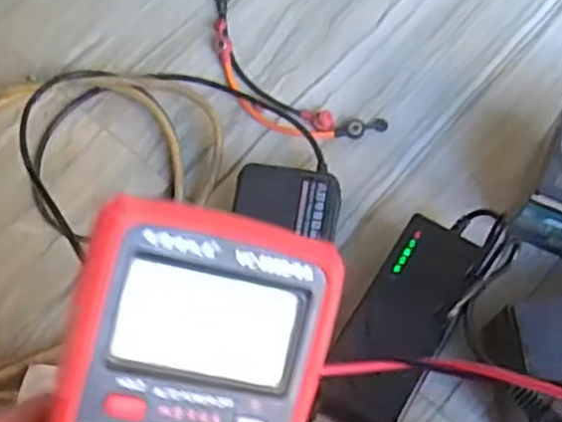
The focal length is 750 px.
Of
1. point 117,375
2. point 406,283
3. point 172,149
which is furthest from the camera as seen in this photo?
point 172,149

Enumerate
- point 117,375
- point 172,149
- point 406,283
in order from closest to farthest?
point 117,375 → point 406,283 → point 172,149

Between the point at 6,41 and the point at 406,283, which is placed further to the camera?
the point at 6,41

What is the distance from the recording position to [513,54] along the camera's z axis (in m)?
0.692

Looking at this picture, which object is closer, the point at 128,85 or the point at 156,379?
the point at 156,379

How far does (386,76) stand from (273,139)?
0.122 meters

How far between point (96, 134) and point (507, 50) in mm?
386

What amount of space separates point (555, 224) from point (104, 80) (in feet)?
1.348

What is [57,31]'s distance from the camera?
727mm

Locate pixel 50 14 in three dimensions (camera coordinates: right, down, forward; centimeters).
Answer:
(-22.6, -19.2, 73.3)

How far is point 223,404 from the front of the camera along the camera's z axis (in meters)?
0.259

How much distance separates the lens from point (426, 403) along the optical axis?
1.940ft

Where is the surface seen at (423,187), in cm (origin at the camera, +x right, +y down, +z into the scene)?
(12.4, -2.0, 65.4)

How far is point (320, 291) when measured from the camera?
26.6cm

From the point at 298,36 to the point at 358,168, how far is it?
0.147m

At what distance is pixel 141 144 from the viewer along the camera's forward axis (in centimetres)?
68.1

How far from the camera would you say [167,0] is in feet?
2.387

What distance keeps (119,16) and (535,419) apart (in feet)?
1.697

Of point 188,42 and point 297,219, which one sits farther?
point 188,42

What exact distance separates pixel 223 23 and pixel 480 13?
0.245 metres

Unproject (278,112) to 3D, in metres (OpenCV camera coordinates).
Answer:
(-0.003, -0.089, 0.682)

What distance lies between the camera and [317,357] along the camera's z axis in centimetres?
26.9

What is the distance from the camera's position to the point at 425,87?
68.7cm
